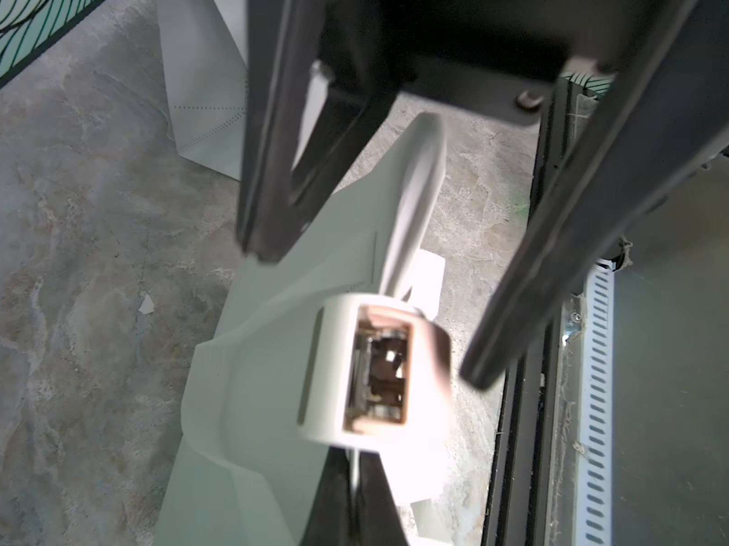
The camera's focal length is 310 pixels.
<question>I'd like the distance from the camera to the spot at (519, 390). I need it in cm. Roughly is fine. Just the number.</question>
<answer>35</answer>
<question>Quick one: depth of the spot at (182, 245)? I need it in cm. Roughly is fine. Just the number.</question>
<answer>34</answer>
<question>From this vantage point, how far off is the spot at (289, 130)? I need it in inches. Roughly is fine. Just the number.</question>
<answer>3</answer>
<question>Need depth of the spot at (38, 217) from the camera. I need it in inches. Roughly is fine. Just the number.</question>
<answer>13</answer>
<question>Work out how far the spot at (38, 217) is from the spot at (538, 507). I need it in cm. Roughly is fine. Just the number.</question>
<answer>60</answer>
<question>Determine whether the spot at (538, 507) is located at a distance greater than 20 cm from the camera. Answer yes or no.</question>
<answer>yes</answer>
